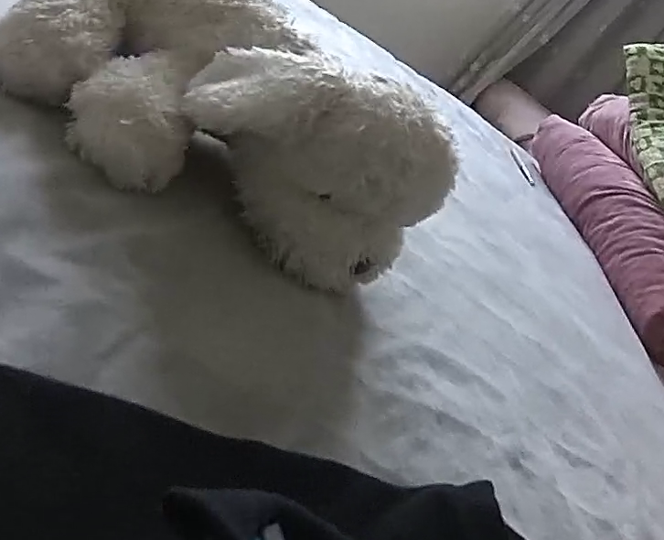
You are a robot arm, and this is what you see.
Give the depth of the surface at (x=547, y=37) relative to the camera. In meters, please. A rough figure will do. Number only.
2.09
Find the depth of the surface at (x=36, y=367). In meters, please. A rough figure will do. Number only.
0.21
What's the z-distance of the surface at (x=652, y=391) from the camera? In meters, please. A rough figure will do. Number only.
0.69
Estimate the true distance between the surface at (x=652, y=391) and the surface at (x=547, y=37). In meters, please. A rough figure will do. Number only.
1.70
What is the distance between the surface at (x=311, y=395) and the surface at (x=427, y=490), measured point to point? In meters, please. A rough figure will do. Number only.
0.07
